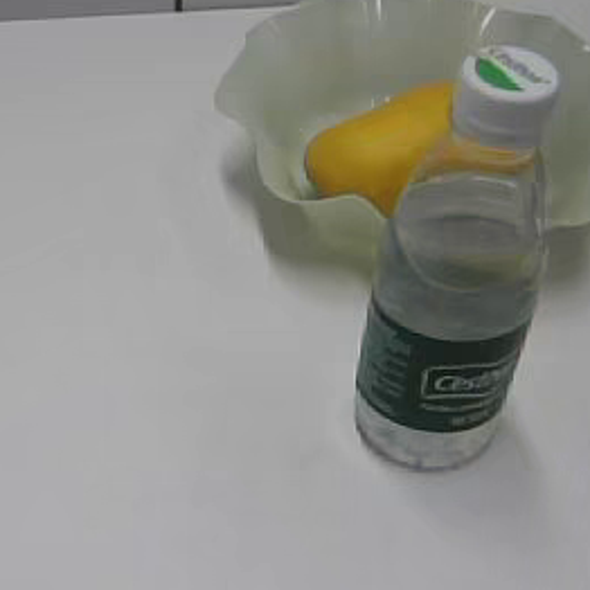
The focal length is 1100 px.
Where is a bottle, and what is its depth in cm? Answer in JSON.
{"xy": [460, 264], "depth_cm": 37.9}
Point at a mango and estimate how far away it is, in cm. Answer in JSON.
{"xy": [365, 154], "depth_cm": 53.2}
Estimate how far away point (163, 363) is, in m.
0.491
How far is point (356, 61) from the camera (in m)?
0.621
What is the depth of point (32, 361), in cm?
48.8
